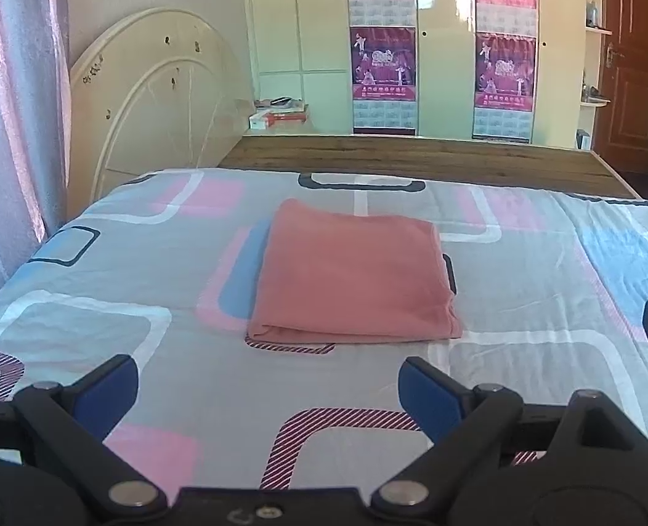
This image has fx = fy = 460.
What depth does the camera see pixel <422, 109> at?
267.6 cm
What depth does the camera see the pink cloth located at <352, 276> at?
60.9 cm
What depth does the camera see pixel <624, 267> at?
64.0 cm
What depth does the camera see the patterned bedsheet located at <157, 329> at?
54.7 cm
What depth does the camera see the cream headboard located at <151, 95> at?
138.1 cm
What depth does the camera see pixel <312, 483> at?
37.8 cm
